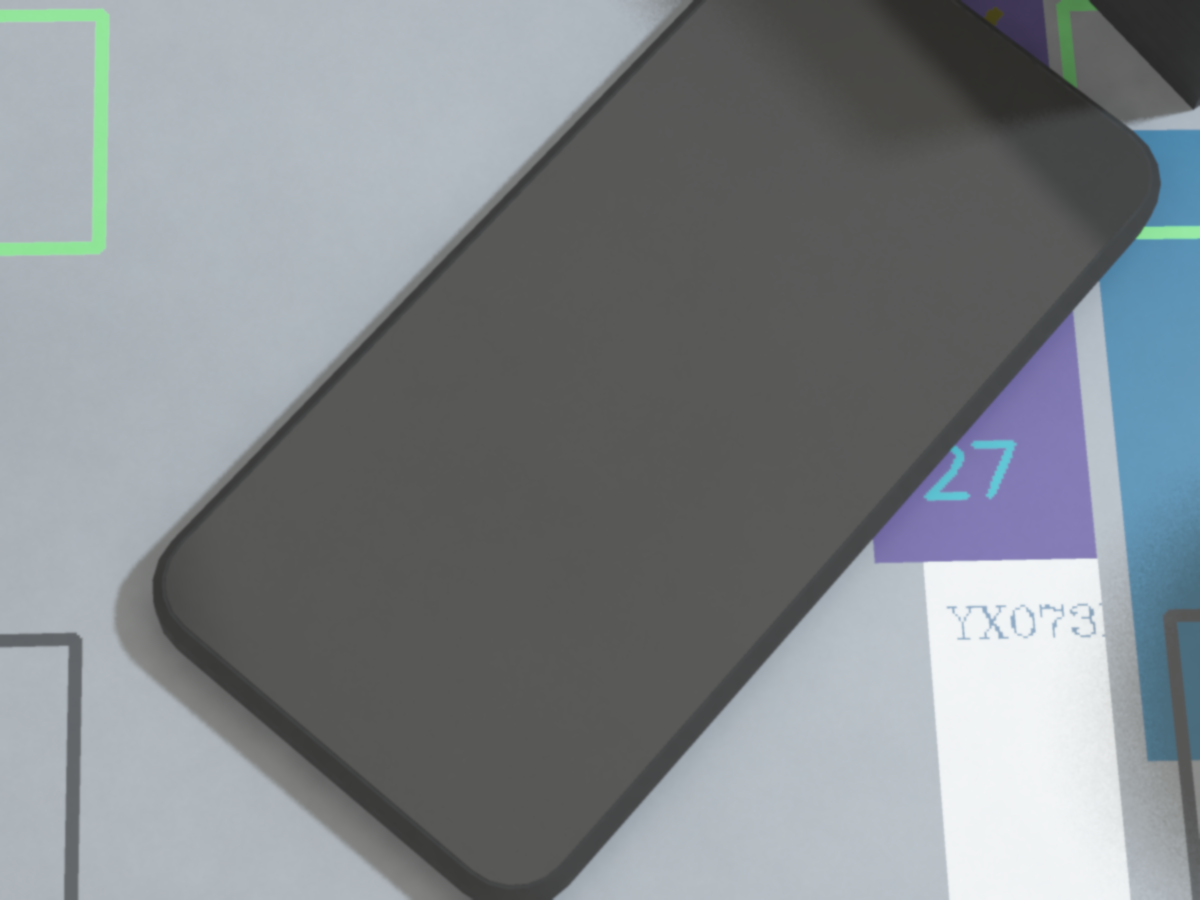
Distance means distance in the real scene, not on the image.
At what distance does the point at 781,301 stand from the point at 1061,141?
50 millimetres

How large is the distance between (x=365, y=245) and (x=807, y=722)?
0.097m

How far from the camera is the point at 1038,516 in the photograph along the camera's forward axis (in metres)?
0.489

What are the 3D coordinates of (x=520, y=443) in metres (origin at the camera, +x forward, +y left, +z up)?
(0.480, 0.011, 0.001)

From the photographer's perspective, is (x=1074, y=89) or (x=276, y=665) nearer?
(x=276, y=665)

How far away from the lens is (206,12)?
51.2 centimetres

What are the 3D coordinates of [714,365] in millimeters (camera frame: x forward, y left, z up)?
(486, -17, 12)

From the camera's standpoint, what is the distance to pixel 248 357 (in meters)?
0.492

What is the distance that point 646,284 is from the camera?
490 millimetres

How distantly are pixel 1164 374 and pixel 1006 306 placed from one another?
0.027 meters

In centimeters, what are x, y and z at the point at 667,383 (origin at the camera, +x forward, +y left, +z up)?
(48.5, -1.0, 1.0)

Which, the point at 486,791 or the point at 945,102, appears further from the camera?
the point at 945,102

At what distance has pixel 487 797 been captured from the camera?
461mm

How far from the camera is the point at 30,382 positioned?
0.488 meters

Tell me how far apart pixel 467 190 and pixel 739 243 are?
0.139 feet

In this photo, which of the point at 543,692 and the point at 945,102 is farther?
the point at 945,102

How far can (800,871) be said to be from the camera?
0.468 m

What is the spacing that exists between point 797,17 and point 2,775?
163 millimetres

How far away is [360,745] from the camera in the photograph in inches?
18.22

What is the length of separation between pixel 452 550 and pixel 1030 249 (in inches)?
3.82

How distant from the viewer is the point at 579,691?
1.533 feet
